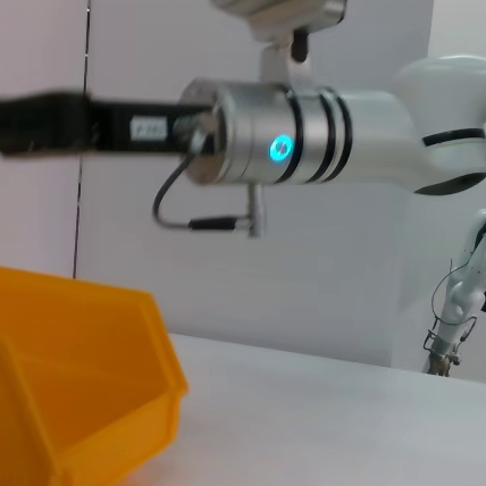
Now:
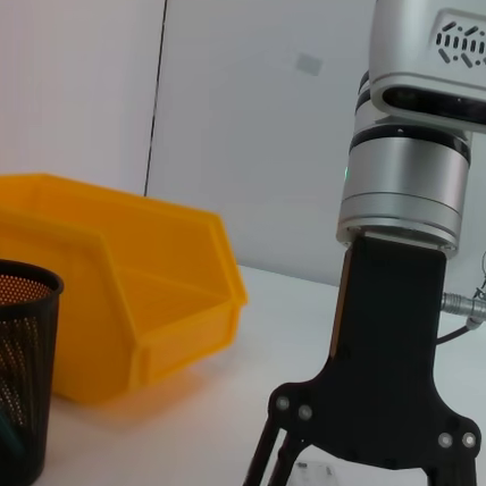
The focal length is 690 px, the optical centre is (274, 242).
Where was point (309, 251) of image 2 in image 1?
[256, 315]
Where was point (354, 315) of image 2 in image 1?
moved
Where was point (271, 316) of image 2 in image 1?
[219, 394]
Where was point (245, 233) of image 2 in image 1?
[187, 300]
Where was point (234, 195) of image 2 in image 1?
[172, 260]
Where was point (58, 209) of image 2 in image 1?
out of view
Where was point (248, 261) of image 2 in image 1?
[191, 330]
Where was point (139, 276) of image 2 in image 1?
[62, 369]
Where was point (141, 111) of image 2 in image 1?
[65, 177]
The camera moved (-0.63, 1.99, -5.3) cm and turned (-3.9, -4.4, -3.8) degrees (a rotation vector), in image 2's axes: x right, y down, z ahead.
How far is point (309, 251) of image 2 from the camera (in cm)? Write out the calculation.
In image 1: (256, 315)
Lens distortion: small
Without the rotation = (256, 315) rotated by (3.9, 4.4, 3.8) degrees = (306, 268)
Parallax in y = 268 - 251 = 17 px
Pixels from centre = 268 - 242 = 26 px
Depth = (focal length × move down - pixels from centre × move ahead) / parallax = (690 × 1.99 - 26 × (-5.3)) / 17 = (1373.1 - (-137.8)) / 17 = 1510.9 / 17 = 88.9 cm
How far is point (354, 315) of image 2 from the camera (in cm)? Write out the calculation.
In image 1: it moved, so can't triangulate
Depth by eye ≈ 25.4 cm
